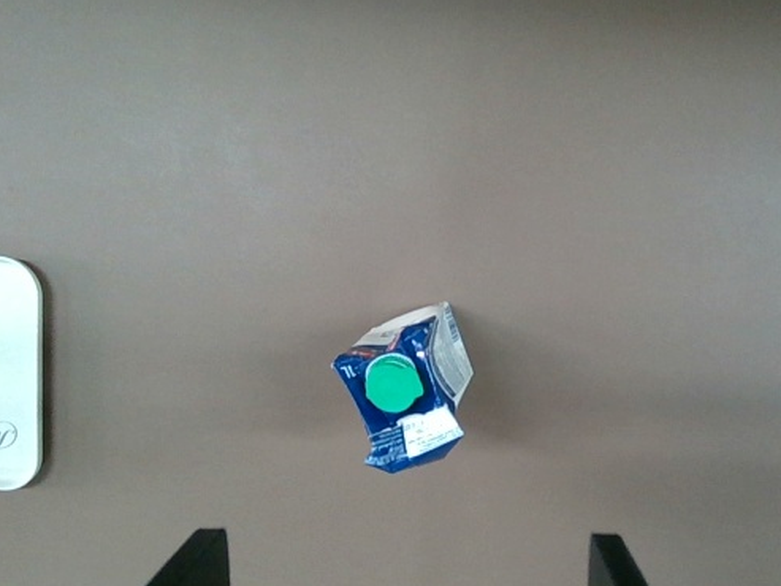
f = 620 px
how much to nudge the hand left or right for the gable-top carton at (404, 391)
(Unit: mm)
Left: 16mm.
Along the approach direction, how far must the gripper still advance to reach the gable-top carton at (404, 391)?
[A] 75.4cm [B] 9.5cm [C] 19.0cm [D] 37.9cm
[C] 19.0cm
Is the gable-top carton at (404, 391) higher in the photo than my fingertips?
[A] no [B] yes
[B] yes
